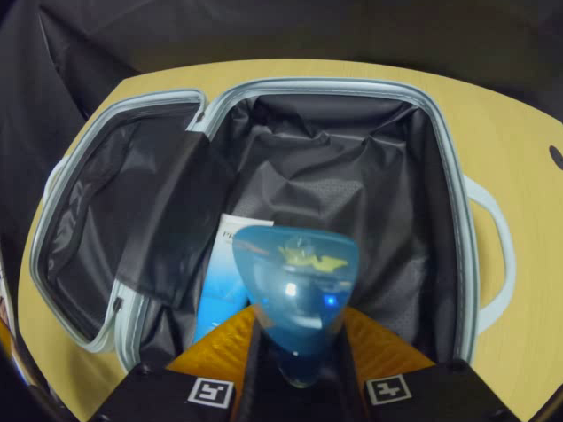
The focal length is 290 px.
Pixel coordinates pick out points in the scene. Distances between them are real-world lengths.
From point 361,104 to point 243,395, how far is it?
283 millimetres

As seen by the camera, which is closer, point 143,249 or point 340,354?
point 340,354

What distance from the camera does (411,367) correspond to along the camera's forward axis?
7.6 centimetres

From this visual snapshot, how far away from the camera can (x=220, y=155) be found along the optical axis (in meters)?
0.269

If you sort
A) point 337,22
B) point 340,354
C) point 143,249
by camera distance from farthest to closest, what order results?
1. point 337,22
2. point 143,249
3. point 340,354

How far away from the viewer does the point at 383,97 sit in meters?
0.248

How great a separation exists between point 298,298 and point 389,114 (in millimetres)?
244

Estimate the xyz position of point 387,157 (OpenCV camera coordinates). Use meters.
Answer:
(0.109, -0.063, 0.280)

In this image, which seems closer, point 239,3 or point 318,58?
point 239,3

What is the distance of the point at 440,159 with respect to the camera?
0.654 ft

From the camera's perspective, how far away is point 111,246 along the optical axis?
0.918ft

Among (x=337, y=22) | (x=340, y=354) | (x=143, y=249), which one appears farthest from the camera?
(x=337, y=22)

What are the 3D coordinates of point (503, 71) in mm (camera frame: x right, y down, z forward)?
(444, -324, 389)

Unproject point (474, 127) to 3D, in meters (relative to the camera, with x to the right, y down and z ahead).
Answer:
(0.275, -0.137, 0.331)

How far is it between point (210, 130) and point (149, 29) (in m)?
0.479

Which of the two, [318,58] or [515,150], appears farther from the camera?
[318,58]

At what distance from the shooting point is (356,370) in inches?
3.13

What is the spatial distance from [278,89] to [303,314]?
0.260m

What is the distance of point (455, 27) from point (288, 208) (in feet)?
1.621

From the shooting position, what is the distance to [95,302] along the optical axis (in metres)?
0.241

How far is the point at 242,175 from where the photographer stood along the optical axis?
29.5 centimetres

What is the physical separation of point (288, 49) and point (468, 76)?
1.238ft

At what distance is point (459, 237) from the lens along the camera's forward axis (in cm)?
16.1
